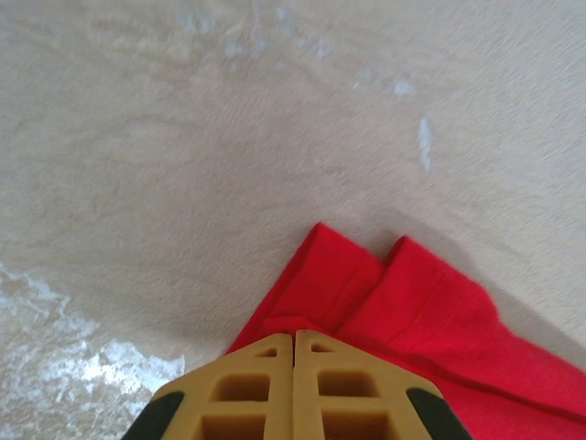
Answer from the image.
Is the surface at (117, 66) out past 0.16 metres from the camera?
No.

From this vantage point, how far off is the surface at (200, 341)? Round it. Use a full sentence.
The distance between the lens and the surface at (200, 341) is 0.10 metres.

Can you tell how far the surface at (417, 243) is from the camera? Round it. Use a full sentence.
Measured from the camera, the surface at (417, 243) is 0.10 metres away.

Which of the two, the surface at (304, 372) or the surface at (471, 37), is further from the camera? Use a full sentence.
Between the surface at (471, 37) and the surface at (304, 372), the one that lies farther from the camera is the surface at (471, 37).

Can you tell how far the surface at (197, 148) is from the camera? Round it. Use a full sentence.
The range from the camera to the surface at (197, 148) is 0.09 metres.

